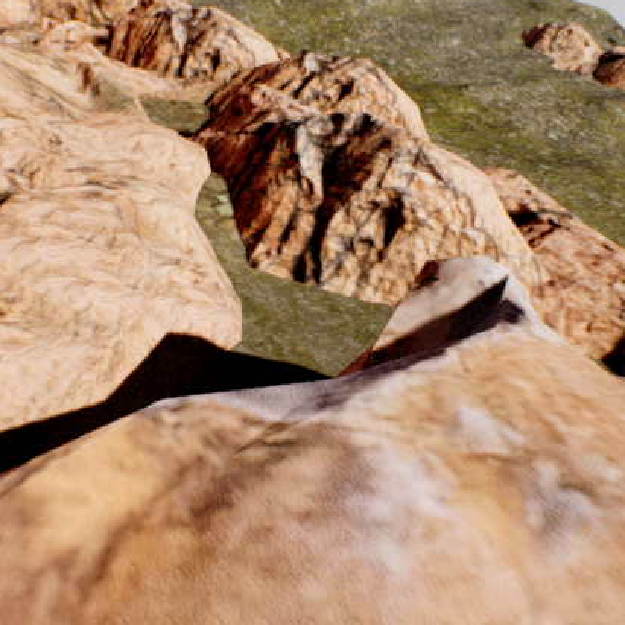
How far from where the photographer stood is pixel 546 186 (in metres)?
36.0

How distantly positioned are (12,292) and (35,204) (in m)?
3.72

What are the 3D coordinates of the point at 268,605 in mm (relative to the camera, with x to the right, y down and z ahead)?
(-255, 1691, 2928)

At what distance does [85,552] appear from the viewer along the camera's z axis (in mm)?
2839

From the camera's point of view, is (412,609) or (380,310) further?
(380,310)

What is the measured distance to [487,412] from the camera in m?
4.79

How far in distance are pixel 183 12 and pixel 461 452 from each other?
4967 cm

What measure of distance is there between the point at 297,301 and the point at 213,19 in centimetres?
3654

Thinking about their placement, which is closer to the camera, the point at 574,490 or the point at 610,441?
the point at 574,490

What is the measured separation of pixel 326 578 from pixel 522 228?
25.2 meters

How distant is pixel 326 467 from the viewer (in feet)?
12.5

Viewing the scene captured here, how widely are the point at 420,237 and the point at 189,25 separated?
36.4m

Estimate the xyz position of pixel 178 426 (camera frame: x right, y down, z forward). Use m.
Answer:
(-1.01, 0.85, 3.74)

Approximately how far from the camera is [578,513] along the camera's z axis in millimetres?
3831

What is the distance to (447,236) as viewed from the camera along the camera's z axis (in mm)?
18970

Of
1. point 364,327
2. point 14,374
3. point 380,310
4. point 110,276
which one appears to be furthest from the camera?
point 380,310

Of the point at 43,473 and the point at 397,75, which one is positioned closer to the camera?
the point at 43,473

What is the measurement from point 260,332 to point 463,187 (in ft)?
34.5

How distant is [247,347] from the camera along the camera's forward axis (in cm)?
1474

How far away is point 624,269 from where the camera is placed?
66.9ft

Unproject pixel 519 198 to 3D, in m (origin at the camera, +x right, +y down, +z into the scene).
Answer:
(11.25, -6.28, 26.08)

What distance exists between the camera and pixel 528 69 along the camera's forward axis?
69.9 metres

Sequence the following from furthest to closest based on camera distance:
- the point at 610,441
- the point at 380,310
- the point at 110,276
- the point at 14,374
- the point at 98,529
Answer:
the point at 380,310 → the point at 110,276 → the point at 14,374 → the point at 610,441 → the point at 98,529
